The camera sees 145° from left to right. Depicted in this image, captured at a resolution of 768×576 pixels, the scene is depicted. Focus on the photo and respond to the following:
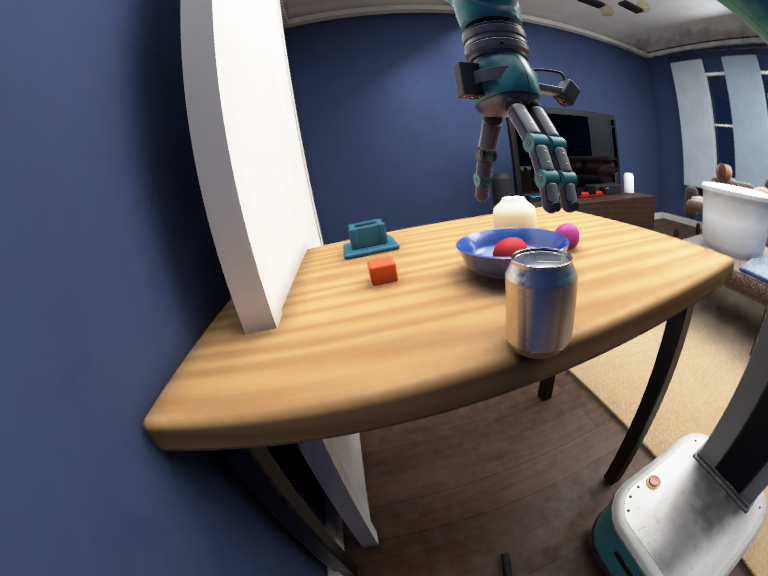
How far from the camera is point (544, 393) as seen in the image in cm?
110.6

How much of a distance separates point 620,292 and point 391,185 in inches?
109.75

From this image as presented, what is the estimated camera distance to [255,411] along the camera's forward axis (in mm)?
250

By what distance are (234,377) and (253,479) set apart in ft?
0.69

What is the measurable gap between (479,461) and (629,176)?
10.347 ft

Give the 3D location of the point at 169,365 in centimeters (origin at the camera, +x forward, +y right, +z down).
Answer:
(32.9, -28.9, 10.4)

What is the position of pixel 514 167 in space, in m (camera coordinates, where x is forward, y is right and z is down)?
(2.257, 1.097, -1.013)

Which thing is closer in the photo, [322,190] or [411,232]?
[411,232]

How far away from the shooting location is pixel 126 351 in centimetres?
25.1

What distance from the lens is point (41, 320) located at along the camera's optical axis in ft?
0.45

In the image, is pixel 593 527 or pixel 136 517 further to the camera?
pixel 593 527

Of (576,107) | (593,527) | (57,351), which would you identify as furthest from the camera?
(576,107)

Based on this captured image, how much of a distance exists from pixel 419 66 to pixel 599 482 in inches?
135.15

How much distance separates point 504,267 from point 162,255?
19.00 inches

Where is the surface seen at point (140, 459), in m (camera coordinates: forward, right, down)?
(0.216, -0.263, 0.185)

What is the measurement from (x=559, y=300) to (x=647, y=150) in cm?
534.9

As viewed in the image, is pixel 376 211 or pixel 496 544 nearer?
pixel 496 544

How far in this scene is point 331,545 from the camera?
517mm

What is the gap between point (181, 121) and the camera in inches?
16.90

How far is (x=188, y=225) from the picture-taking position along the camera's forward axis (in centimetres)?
45.1

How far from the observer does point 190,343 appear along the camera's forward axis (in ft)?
1.30

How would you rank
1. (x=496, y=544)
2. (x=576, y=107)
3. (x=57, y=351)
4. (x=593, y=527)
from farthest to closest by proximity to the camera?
(x=576, y=107) → (x=496, y=544) → (x=593, y=527) → (x=57, y=351)

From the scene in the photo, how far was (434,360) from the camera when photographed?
0.28 metres
